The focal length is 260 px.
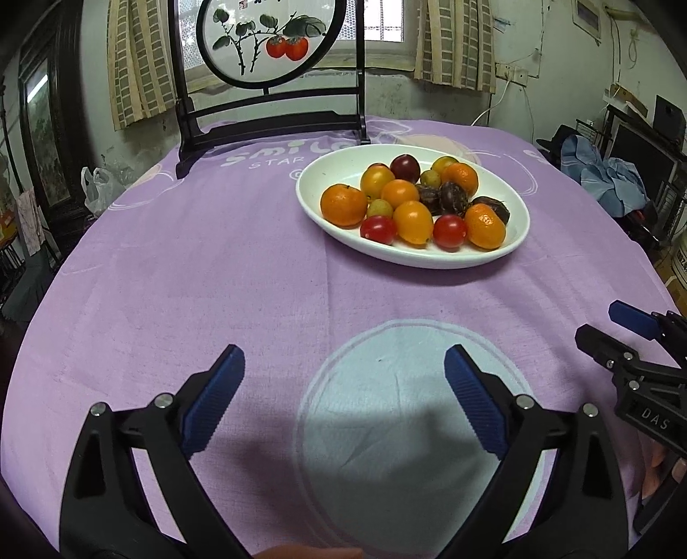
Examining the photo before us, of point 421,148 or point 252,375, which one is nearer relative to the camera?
point 252,375

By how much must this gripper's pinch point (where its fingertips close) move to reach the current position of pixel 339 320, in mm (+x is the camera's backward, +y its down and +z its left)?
(-52, -2, 2)

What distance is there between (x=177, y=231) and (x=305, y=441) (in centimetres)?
26.2

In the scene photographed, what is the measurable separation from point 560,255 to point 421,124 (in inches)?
16.48

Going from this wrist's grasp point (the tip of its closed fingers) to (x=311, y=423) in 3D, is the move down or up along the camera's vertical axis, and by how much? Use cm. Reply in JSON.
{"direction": "down", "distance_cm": 5.1}

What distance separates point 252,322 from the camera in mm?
181

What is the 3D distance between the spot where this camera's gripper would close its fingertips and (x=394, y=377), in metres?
0.049

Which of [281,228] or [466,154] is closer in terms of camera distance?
[281,228]

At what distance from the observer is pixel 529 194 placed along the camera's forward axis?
307 mm

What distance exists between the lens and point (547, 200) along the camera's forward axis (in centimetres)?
29.8

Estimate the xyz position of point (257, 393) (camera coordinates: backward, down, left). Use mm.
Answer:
(-145, 74, 53)

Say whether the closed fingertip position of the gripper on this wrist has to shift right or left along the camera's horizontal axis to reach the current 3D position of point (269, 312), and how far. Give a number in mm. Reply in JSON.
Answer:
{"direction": "left", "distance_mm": 54}

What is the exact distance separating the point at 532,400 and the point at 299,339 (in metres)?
0.142

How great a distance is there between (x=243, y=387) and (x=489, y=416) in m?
0.138

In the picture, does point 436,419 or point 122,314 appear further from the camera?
point 122,314

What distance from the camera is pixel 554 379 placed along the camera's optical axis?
13.5 cm

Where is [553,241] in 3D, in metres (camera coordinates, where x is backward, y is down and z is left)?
(-0.239, -0.037, -0.249)

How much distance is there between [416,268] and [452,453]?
0.147m

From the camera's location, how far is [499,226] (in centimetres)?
20.4

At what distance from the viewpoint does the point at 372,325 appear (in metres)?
0.180

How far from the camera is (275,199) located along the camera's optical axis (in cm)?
29.5

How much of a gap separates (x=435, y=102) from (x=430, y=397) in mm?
1158

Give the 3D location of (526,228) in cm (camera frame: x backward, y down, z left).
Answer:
(-20.2, -4.2, -17.1)

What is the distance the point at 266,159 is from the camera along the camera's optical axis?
38.3 centimetres

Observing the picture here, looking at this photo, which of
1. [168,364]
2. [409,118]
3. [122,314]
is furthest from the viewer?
[409,118]

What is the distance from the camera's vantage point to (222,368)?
0.092 m

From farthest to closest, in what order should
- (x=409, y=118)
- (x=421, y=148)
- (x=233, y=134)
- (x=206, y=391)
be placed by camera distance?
(x=409, y=118) → (x=233, y=134) → (x=421, y=148) → (x=206, y=391)
